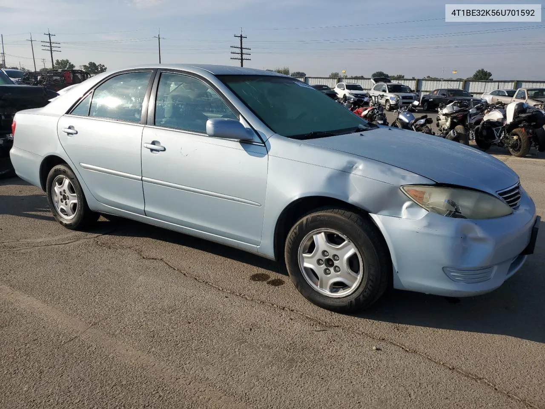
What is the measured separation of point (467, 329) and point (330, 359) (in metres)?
0.98

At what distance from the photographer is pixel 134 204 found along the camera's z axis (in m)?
4.13

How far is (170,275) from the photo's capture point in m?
3.77

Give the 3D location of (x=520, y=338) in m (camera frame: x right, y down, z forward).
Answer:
(1.51, 0.82, 2.85)

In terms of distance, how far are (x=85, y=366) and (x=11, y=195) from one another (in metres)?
4.69

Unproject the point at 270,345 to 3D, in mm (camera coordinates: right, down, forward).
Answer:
(-11, 836, 2785)

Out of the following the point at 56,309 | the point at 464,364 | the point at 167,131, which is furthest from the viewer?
the point at 167,131

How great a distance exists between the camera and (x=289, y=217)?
10.9 ft

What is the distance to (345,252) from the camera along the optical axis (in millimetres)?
3031

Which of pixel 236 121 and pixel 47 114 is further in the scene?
pixel 47 114

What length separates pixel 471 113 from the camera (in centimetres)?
1216

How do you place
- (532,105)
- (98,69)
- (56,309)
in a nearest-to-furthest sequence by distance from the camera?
(56,309)
(532,105)
(98,69)

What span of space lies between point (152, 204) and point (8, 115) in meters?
5.60

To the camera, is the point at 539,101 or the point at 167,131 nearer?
the point at 167,131

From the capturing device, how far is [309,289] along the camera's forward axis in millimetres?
3227

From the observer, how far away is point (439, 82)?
4038cm

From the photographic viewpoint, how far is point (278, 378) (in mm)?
2467

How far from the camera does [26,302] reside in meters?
3.30

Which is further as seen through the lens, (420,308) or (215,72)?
(215,72)

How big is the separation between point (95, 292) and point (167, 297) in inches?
21.9

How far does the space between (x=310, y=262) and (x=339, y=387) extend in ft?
3.15

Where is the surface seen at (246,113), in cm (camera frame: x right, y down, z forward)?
(-19, -68, 347)

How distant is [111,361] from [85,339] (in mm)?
324
